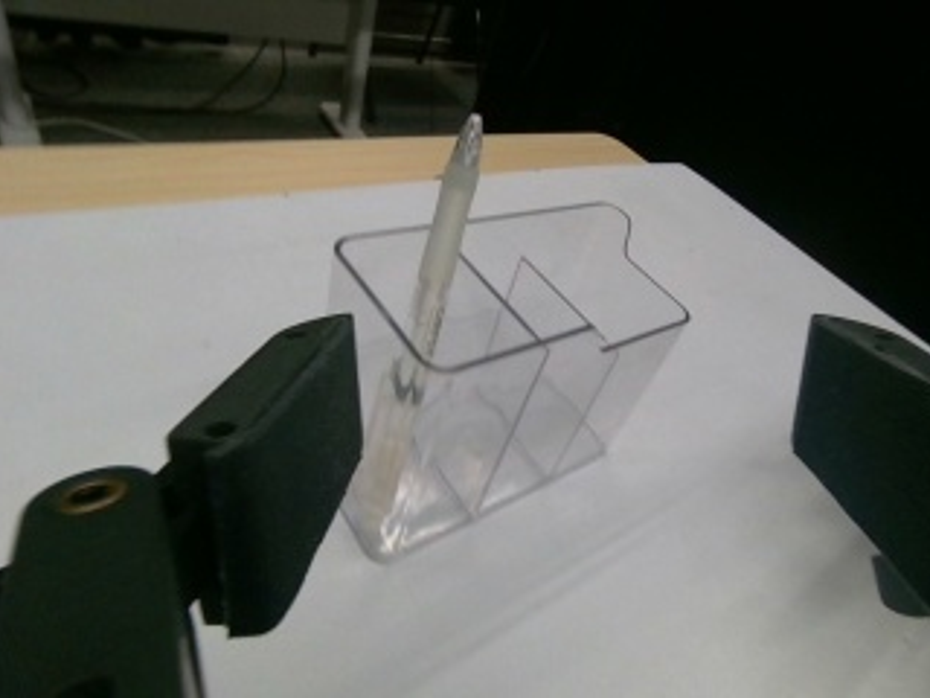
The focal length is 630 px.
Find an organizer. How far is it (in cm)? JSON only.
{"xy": [498, 362], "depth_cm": 18.0}
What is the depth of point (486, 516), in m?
0.256
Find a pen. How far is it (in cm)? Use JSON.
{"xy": [402, 382], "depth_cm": 17.7}
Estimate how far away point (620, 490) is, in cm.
28.9
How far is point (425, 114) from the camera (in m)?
2.005
